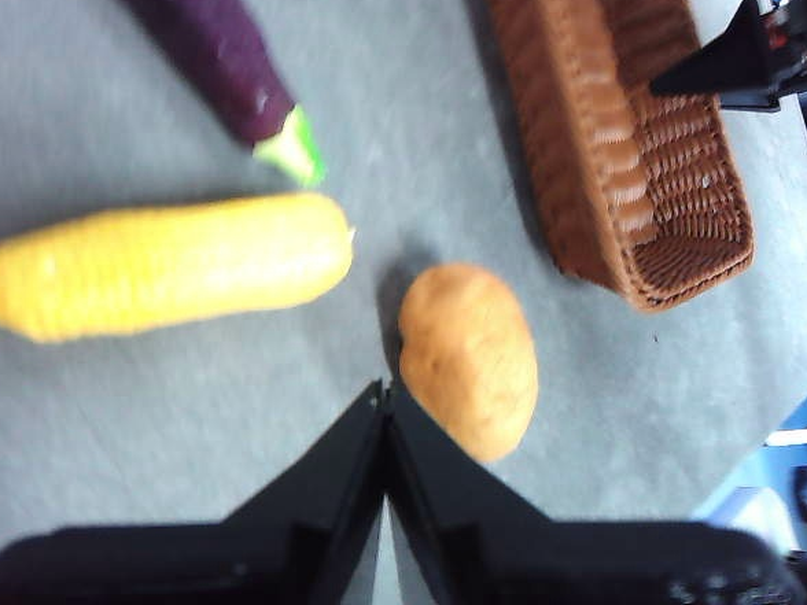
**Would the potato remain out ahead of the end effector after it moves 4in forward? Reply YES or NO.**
YES.

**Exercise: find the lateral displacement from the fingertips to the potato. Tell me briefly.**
Just about 1.4in right.

